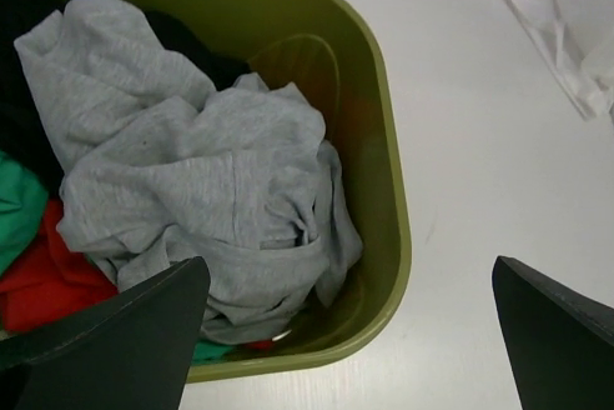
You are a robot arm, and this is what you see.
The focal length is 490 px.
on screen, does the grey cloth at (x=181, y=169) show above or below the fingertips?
above
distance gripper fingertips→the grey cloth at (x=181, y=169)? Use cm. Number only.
15.7
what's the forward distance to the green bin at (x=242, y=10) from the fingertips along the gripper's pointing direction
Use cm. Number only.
27.1
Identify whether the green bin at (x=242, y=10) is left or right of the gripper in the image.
left
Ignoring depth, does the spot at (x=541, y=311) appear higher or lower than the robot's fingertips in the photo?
lower
